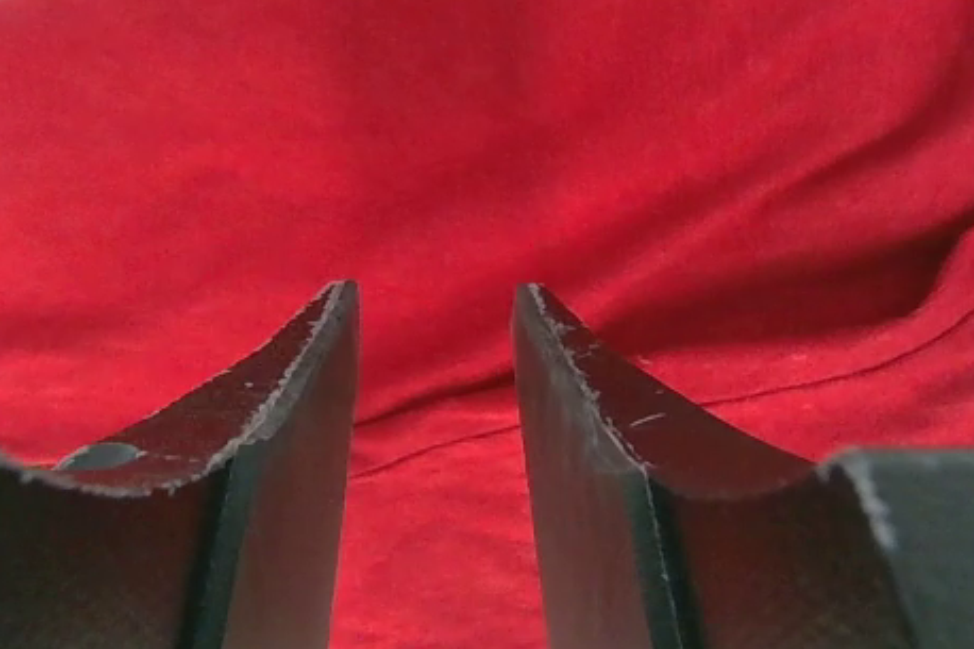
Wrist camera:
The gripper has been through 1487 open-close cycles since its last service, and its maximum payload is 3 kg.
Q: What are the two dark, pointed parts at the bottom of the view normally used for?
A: Gripping and picking up objects
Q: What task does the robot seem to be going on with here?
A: Reaching toward fabric to grasp it
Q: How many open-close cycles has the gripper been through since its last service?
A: The gripper has been through 1487 open-close cycles since its last service.
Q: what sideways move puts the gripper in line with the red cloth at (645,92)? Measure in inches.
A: 1.7 inches right
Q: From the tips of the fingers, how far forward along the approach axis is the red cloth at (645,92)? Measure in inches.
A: 1.7 inches
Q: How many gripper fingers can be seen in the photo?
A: There are two gripper fingers.
